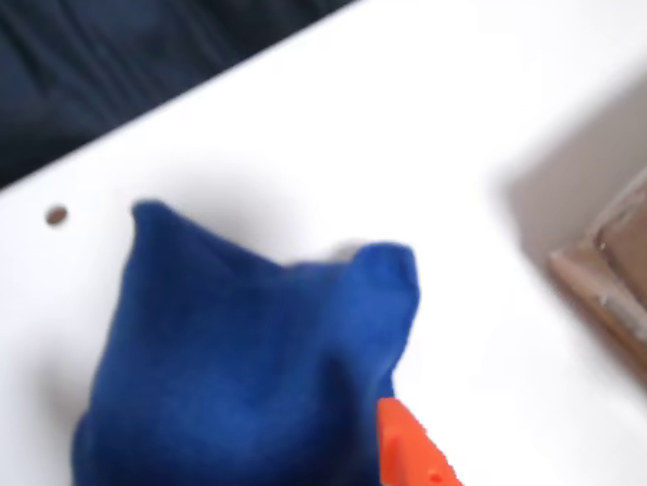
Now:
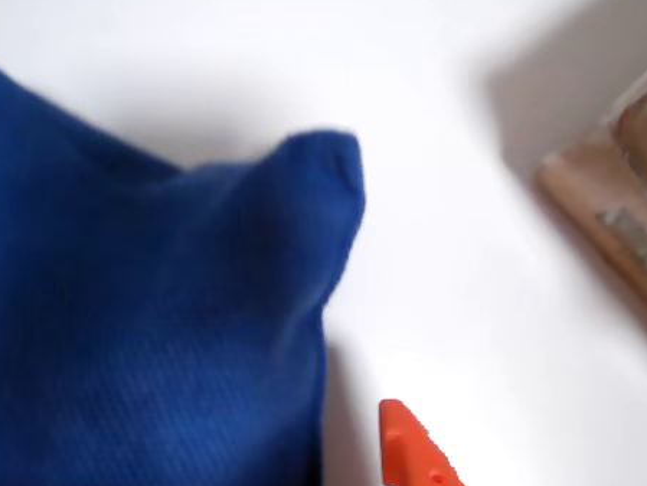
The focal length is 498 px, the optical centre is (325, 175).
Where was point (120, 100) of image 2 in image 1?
[230, 212]
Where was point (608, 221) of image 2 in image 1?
[602, 303]
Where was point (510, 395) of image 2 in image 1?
[537, 440]
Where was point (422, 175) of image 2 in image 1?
[459, 264]
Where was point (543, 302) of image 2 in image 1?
[560, 364]
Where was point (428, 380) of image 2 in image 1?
[472, 427]
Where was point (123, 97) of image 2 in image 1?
[232, 210]
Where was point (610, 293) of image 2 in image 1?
[612, 357]
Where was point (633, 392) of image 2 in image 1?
[635, 437]
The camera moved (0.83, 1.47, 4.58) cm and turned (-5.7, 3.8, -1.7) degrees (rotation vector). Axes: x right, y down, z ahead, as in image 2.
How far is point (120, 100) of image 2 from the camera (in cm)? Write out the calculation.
In image 1: (230, 212)
Lens distortion: small
Without the rotation = (230, 212) rotated by (5.7, -3.8, 1.7) degrees = (195, 159)
Disparity in x = 195 − 120 = 75 px
Pixels from centre = 195 − 325 = -130 px
Depth = (focal length × move right − pixels from centre × move ahead) ÷ disparity = (498 × 0.83 − (-130) × 4.58) ÷ 75 = (413.34 − (-595.4)) ÷ 75 = 1008.74 ÷ 75 = 13.4 cm
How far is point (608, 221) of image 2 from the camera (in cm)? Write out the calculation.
In image 1: (602, 303)
Lens distortion: small
Without the rotation = (602, 303) rotated by (5.7, -3.8, 1.7) degrees = (552, 255)
Disparity in x = 552 − 608 = -56 px
Pixels from centre = 552 − 325 = 227 px
Depth = (focal length × move right − pixels from centre × move ahead) ÷ disparity = (498 × 0.83 − 227 × 4.58) ÷ (-56) = (413.34 − 1039.66) ÷ (-56) = -626.32 ÷ (-56) = 11.2 cm
